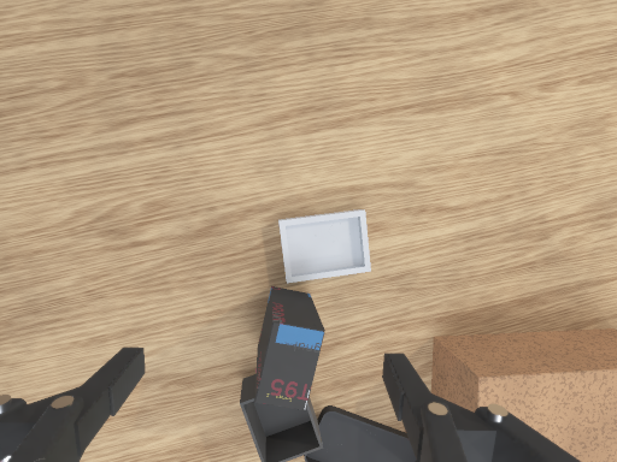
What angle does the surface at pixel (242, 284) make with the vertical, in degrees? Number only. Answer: 90
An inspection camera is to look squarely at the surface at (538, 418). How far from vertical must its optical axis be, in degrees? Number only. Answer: 0
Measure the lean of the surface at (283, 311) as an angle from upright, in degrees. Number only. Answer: 0
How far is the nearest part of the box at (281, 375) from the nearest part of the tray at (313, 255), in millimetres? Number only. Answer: 9
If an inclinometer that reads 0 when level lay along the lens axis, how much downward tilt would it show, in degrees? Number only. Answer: 81
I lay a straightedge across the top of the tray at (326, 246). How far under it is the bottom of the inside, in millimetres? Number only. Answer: 9
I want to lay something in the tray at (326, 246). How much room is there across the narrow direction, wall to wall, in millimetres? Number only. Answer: 49
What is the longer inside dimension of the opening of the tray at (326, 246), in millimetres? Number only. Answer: 71
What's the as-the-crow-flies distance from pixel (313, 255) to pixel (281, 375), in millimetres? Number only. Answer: 122
